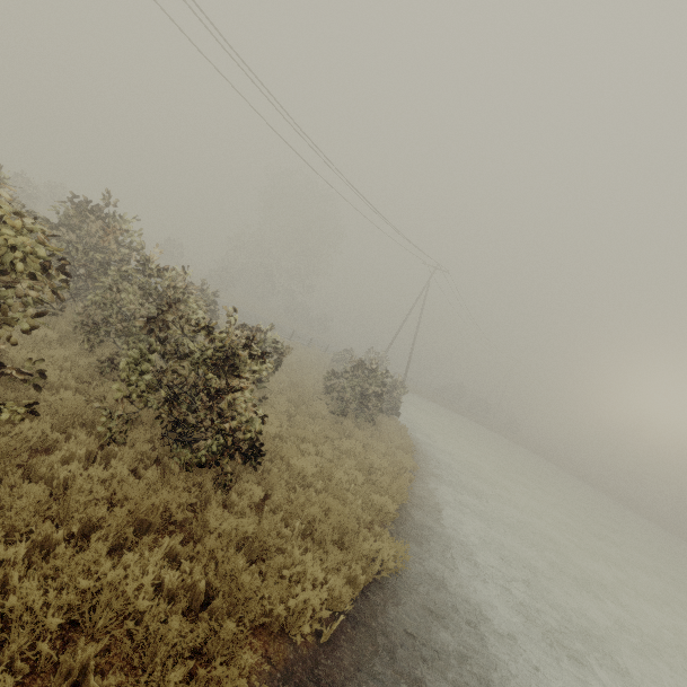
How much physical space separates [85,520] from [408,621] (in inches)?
206

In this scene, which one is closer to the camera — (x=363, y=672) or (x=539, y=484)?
(x=363, y=672)

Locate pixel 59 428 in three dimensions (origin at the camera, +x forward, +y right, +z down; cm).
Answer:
(600, -476, 142)

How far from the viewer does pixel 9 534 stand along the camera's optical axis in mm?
3874

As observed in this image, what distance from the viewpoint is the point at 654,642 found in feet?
35.7

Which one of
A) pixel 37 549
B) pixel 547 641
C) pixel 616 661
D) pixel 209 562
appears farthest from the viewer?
pixel 616 661

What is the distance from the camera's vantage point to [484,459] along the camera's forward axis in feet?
85.8

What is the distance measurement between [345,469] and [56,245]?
31.4 ft

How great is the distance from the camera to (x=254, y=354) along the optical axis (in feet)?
21.1

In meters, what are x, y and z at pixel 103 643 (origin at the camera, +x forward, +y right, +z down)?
(3.31, -2.21, 2.77)

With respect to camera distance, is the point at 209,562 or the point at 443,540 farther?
the point at 443,540

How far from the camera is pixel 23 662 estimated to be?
3.01 metres

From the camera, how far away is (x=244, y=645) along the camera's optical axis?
4.24m

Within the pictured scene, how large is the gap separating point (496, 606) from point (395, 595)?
315 cm

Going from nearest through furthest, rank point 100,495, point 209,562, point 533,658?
point 209,562 < point 100,495 < point 533,658

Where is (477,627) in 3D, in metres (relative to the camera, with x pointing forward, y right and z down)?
(6.94, 2.57, 5.44)

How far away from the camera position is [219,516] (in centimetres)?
531

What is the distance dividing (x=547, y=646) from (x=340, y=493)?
5.48 metres

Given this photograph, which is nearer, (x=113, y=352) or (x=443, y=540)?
(x=113, y=352)

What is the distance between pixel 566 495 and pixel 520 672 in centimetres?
2860

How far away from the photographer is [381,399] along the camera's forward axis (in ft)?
48.5
